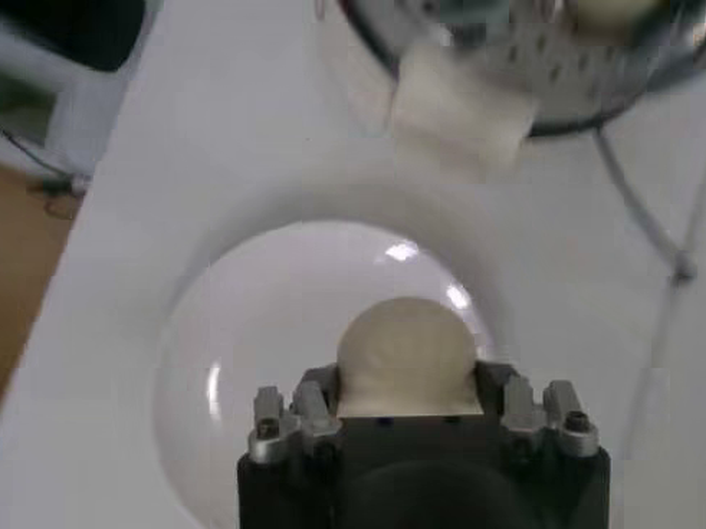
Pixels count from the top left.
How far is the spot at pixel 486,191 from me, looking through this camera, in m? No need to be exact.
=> 0.48 m.
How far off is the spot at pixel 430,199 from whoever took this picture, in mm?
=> 476 mm.
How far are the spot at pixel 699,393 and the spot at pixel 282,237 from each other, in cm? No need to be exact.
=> 50 cm.
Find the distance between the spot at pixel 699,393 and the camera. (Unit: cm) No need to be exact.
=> 51 cm.
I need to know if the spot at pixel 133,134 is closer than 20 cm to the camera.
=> Nope.
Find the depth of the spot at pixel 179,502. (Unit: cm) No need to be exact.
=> 41 cm.
